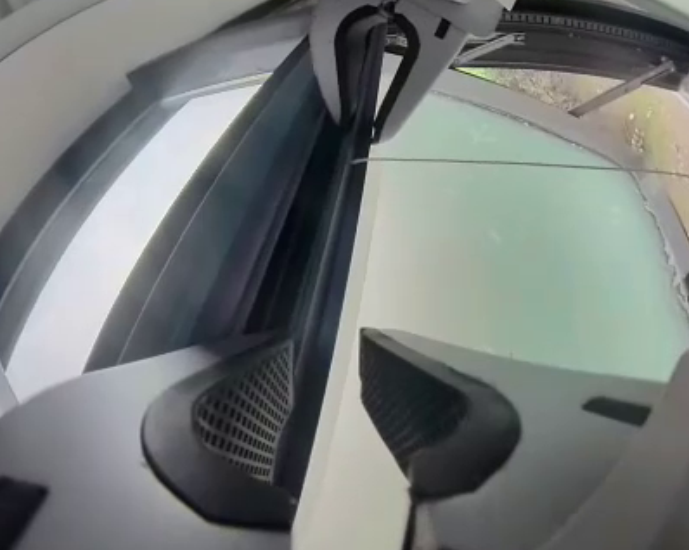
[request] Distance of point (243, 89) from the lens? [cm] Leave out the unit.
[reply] 52.5
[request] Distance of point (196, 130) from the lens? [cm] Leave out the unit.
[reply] 49.3
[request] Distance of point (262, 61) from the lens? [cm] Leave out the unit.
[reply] 44.7
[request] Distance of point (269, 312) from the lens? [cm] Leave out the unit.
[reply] 12.9
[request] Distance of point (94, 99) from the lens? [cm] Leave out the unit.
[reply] 44.1
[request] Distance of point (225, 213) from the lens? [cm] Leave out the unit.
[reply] 13.2
